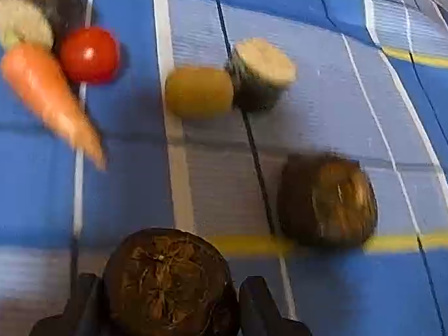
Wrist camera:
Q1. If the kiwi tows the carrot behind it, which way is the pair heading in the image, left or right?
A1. right

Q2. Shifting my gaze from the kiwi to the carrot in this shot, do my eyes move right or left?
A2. left

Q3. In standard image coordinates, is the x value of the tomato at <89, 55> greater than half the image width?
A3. no

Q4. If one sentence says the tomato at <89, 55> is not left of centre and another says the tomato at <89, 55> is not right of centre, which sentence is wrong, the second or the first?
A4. the first

